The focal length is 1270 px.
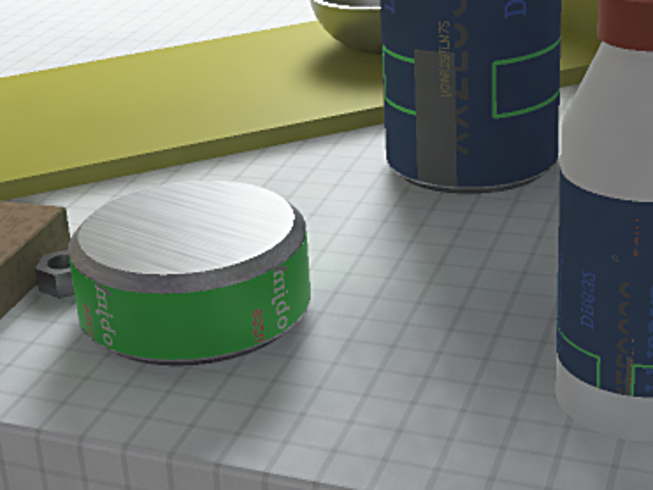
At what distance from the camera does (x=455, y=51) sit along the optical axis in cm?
51.2

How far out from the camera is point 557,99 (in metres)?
0.544

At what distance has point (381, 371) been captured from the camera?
422 mm

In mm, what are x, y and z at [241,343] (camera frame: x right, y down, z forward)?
(-29, 33, 427)

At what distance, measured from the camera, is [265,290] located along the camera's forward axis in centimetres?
42.5

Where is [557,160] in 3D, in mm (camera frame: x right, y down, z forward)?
(100, -37, 570)

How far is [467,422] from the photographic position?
394 mm

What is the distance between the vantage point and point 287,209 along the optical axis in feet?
1.492

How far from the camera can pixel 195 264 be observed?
420 mm

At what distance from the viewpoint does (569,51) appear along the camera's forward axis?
2.210 ft

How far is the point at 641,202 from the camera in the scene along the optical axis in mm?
349
